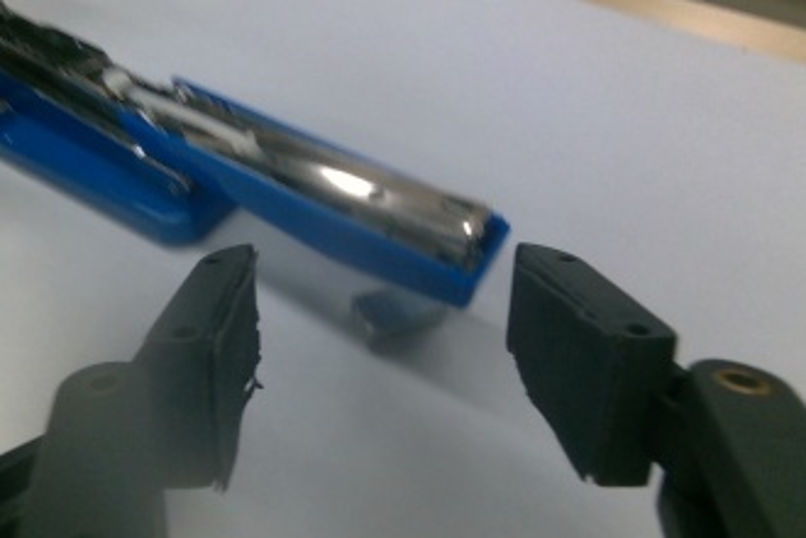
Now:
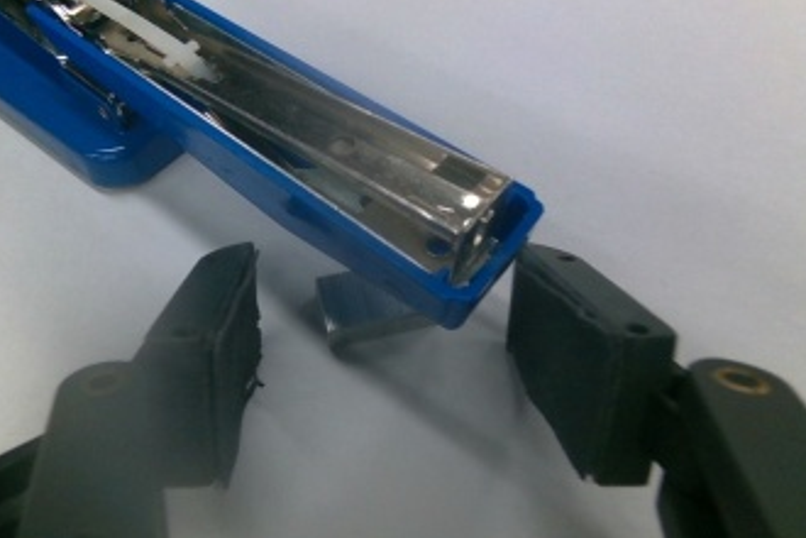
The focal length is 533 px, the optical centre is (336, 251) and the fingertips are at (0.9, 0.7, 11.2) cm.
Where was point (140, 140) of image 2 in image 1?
[201, 208]
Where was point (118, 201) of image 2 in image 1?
[181, 255]
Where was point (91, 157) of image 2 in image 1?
[164, 223]
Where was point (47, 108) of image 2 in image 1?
[122, 190]
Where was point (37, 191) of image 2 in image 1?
[112, 250]
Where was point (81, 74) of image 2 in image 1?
[157, 163]
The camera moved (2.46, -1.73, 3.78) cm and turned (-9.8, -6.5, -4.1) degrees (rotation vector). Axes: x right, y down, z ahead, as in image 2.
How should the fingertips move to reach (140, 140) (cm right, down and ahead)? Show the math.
In image 1: (201, 208)
Lens distortion: small
Corrected for the turn = (201, 208) rotated by (9.8, 6.5, 4.1) degrees = (268, 108)
Parallax in x = 268 - 140 = 128 px
Pixels from centre = 268 - 336 = -68 px
Depth = (focal length * move right - pixels from centre * move ahead) / parallax = (533 * 2.46 - (-68) * 3.78) / 128 = (1311.18 - (-257.04)) / 128 = 1568.22 / 128 = 12.3 cm
Right of the camera = (x - centre x) * depth / focal length = (140 - 336) * 12.3 / 533 = -4.5 cm
Down from the camera = (y - centre y) * depth / focal length = (140 - 251) * 12.3 / 533 = -2.6 cm
Offset = (right, down, depth) - fingertips = (-4.5, -2.6, 12.3) - (0.9, 0.7, 11.2) = (-5.4, -3.3, 1.1) cm
Between the fingers? no
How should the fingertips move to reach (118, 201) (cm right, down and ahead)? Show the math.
In image 1: (181, 255)
Lens distortion: small
Corrected for the turn = (181, 255) rotated by (9.8, 6.5, 4.1) degrees = (246, 155)
Parallax in x = 246 - 118 = 128 px
Pixels from centre = 246 - 336 = -90 px
Depth = (focal length * move right - pixels from centre * move ahead) / parallax = (533 * 2.46 - (-90) * 3.78) / 128 = (1311.18 - (-340.2)) / 128 = 1651.38 / 128 = 12.9 cm
Right of the camera = (x - centre x) * depth / focal length = (118 - 336) * 12.9 / 533 = -5.3 cm
Down from the camera = (y - centre y) * depth / focal length = (201 - 251) * 12.9 / 533 = -1.2 cm
Offset = (right, down, depth) - fingertips = (-5.3, -1.2, 12.9) - (0.9, 0.7, 11.2) = (-6.2, -1.9, 1.7) cm
Between the fingers? no
